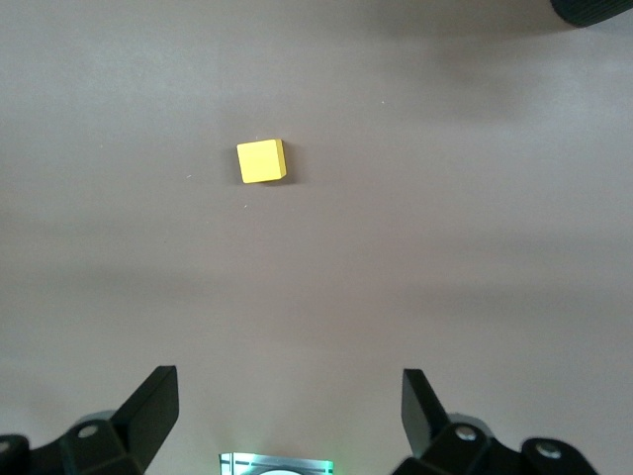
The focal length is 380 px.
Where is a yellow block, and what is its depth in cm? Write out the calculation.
Location: (262, 162)
Edge pixels: (259, 142), (264, 181)
Span in the image = sqrt((264 - 259)^2 + (181 - 142)^2) = 39 px
Actual span: about 4.8 cm
Depth = focal length * actual span / span in the image = 380 * 4.8 / 39 = 46.8 cm
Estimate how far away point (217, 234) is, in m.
0.559
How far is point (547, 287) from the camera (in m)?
0.542
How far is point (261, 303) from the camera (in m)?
0.582
